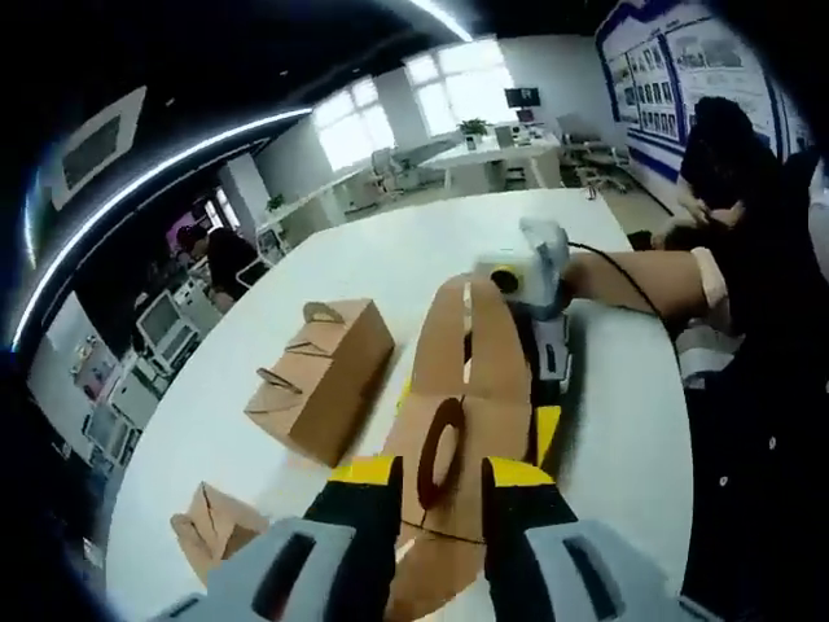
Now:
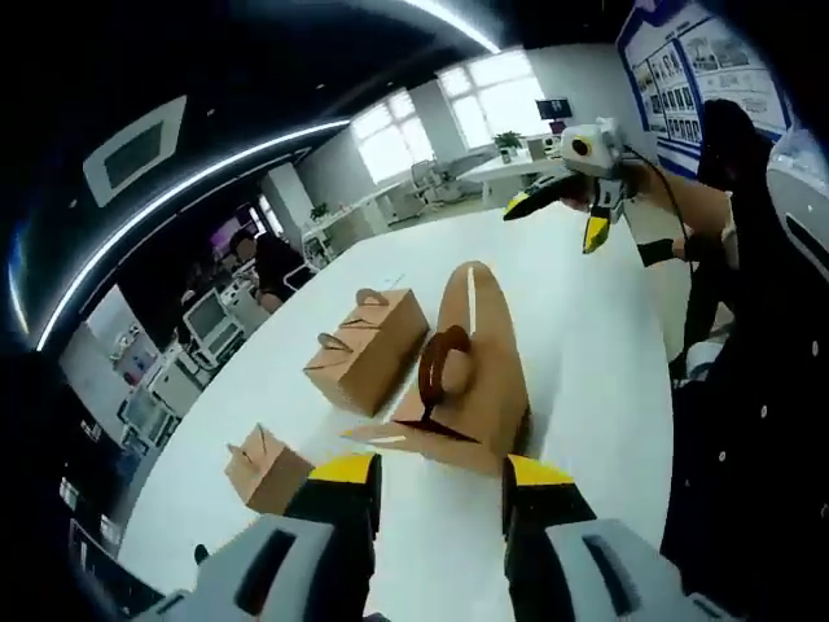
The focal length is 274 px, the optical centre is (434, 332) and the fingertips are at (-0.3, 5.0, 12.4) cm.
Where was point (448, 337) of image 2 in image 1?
[440, 416]
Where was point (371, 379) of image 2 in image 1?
[328, 420]
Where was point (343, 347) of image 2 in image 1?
[290, 387]
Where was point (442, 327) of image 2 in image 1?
[427, 385]
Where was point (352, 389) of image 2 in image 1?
[307, 438]
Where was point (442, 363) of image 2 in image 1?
[433, 450]
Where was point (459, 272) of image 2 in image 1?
[446, 296]
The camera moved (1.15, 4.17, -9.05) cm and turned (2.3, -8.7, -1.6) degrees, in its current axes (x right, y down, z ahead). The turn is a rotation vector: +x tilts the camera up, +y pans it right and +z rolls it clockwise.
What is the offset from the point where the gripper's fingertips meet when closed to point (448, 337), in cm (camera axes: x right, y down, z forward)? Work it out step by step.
In image 1: (440, 416)
Lens distortion: small
With the camera's turn undone = (440, 416) rotated by (-2.3, 8.7, 1.6) degrees = (480, 430)
Shift in y = 430 - 337 = 93 px
Pixels from centre = 430 - 332 = 98 px
Depth = (focal length * move down - pixels from centre * move ahead) / shift = (274 * 4.17 - 98 * (-9.05)) / 93 = (1142.58 - (-886.9)) / 93 = 2029.48 / 93 = 21.8 cm
Right of the camera = (x - centre x) * depth / focal length = (448 - 434) * 21.8 / 274 = 1.1 cm
Down from the camera = (y - centre y) * depth / focal length = (337 - 332) * 21.8 / 274 = 0.4 cm
From the fingertips = (right, down, depth) - fingertips = (1.1, 0.4, 21.8) - (-0.3, 5.0, 12.4) = (1.4, -4.6, 9.4) cm
Is that point where the fingertips would close? no
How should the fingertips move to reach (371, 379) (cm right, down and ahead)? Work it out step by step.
In image 1: (328, 420)
Lens distortion: too large to triangulate
Estimated depth ≈ 35.8 cm
Right of the camera ≈ -8.5 cm
Down from the camera ≈ 6.2 cm
From the fingertips = (right, down, depth) - fingertips = (-8.5, 6.2, 35.8) - (-0.3, 5.0, 12.4) = (-8.2, 1.2, 23.4) cm
Is that point where the fingertips would close? no
